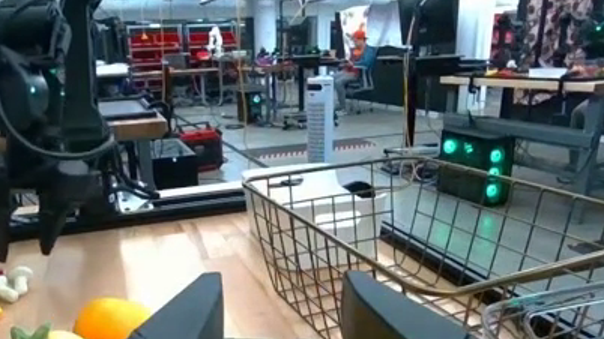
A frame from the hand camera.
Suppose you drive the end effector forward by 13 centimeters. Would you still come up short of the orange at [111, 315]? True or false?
true

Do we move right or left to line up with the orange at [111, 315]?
left

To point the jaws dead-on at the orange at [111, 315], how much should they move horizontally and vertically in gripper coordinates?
11.5 centimeters to the left / 16.3 centimeters down

